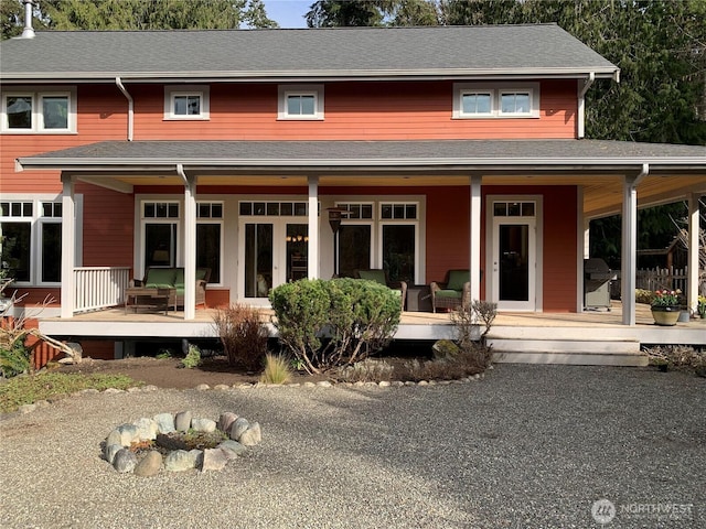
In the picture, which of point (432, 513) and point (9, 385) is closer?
point (432, 513)

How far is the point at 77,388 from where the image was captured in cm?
759

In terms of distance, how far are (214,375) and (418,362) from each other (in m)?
3.25

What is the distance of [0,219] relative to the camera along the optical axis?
483 inches

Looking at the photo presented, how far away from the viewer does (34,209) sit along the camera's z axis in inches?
484

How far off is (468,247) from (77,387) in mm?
7771

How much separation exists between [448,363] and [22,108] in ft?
34.5

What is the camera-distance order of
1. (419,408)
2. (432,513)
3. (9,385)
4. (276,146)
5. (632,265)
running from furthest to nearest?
(276,146), (632,265), (9,385), (419,408), (432,513)

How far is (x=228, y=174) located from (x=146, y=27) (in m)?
22.8

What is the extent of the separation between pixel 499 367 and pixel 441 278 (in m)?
3.67

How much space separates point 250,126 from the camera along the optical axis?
12.6 m

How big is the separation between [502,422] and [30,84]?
1175 cm

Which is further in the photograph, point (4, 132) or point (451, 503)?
point (4, 132)

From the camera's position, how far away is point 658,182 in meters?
10.6

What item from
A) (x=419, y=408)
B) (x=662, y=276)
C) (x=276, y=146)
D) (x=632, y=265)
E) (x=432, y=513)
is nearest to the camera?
(x=432, y=513)

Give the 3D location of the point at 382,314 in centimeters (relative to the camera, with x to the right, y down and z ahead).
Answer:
(41, 71, 829)

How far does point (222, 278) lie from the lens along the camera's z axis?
485 inches

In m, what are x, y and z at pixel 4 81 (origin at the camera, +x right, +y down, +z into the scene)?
(-7.20, -3.80, 12.16)

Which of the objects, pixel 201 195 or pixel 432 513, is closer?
pixel 432 513

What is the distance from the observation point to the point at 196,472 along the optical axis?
4586 mm

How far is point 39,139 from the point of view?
12.4 meters

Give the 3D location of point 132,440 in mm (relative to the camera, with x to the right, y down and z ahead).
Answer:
(-1953, 1561, 5219)

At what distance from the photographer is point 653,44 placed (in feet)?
71.4
